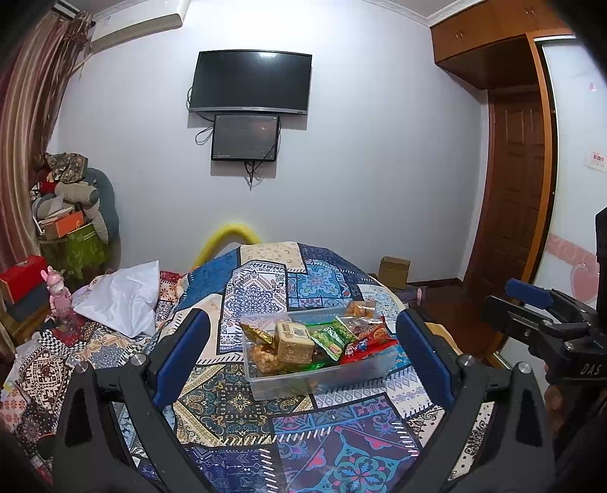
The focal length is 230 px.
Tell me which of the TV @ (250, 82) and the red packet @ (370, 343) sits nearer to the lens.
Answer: The red packet is in front.
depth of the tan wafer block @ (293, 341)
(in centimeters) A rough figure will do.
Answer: About 32cm.
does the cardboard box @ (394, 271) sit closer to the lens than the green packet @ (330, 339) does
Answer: No
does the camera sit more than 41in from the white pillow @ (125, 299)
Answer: No
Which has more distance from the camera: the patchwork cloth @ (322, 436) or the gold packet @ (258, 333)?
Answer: The gold packet is further away.
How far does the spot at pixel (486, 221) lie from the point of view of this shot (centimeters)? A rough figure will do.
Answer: Roughly 166cm from the viewpoint.
